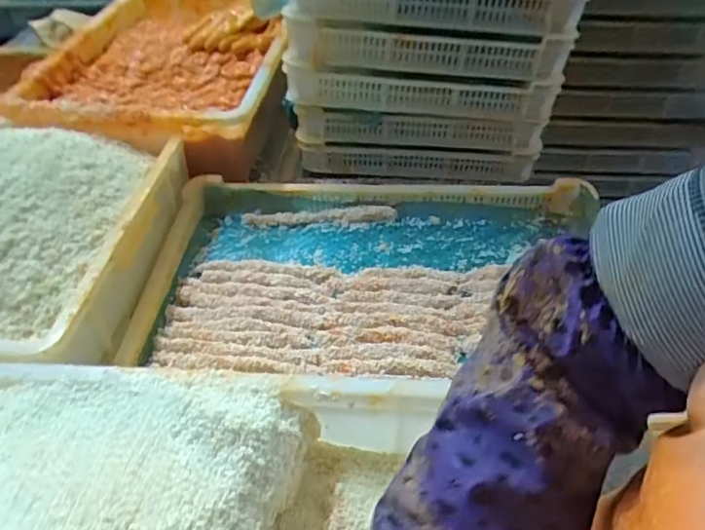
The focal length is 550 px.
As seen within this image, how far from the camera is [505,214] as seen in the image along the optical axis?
80.9 cm

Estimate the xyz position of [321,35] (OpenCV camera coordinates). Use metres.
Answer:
(-0.045, -0.334, 0.797)

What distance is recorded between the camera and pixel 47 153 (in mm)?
740

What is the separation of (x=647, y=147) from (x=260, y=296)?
772mm

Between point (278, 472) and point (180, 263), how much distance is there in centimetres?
41.7

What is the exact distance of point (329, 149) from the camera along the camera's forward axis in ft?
3.02

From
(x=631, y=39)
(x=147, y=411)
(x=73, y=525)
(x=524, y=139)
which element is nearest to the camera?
(x=73, y=525)

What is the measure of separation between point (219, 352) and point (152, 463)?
0.23 metres

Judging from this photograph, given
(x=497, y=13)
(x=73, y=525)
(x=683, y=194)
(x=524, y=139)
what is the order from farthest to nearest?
(x=524, y=139) → (x=497, y=13) → (x=73, y=525) → (x=683, y=194)

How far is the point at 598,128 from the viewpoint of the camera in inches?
38.62

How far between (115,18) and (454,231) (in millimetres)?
1099

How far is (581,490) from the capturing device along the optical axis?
1.036 ft

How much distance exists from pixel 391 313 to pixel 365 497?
23.8 cm

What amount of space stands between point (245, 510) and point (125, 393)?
157 millimetres

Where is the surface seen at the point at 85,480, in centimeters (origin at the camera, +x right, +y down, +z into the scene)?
(-20.2, 16.3, 41.3)

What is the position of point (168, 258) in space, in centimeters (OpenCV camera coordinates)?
(-26.5, -0.9, 79.1)

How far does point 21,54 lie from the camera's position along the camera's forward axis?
1379 millimetres

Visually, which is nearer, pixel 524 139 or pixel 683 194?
pixel 683 194

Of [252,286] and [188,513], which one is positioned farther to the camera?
[252,286]

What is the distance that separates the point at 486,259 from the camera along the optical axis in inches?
29.66

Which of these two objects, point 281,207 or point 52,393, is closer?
point 52,393

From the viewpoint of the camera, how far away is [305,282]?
72.9 cm

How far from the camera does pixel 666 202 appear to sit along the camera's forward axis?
277 millimetres
